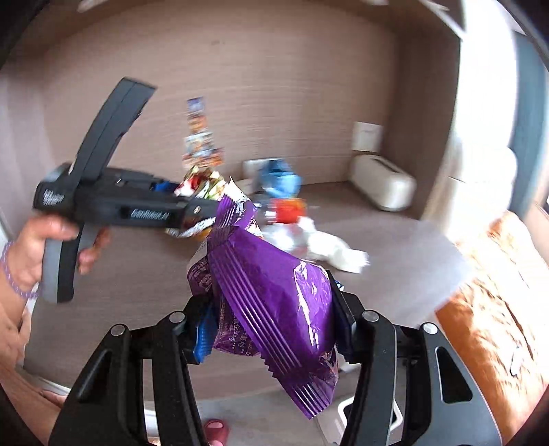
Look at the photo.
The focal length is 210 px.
Prompt: At what distance from the camera does the spot at pixel (209, 286) appear, in millimetres?
Response: around 93 millimetres

Prompt: Please tell me the depth of the spot at pixel (172, 294) as seen from the camera. Answer in millimetres.
Response: around 282 millimetres

Prompt: Please tell me whether the spot at pixel (418, 313) or the spot at pixel (208, 118) is farther from the camera.
Response: the spot at pixel (208, 118)

